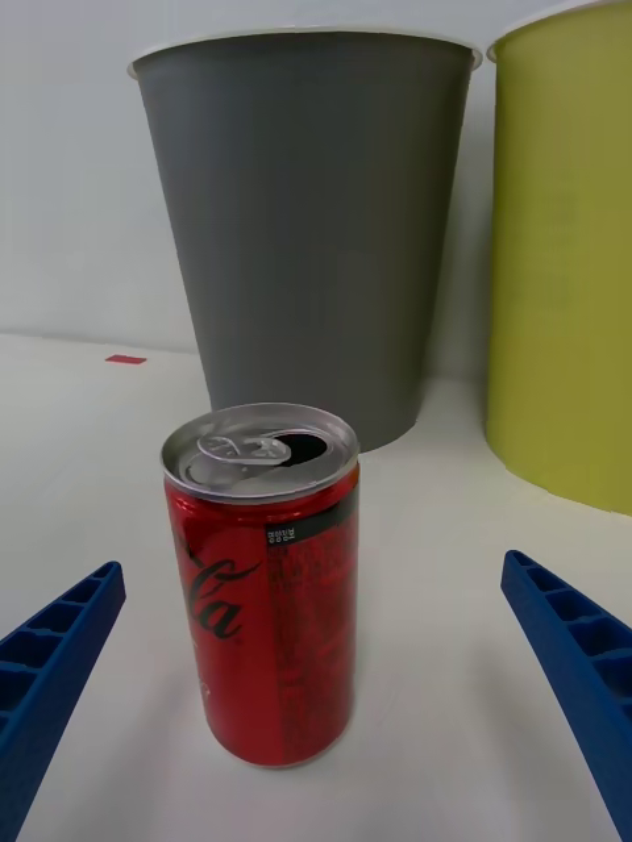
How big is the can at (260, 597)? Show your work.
Real size ≈ 10.8 cm
Edges: (260, 404), (260, 763)
Apparent size = 763 − 404 = 359 px
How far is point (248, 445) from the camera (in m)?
0.139
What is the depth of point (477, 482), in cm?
31.1
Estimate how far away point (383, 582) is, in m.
0.235
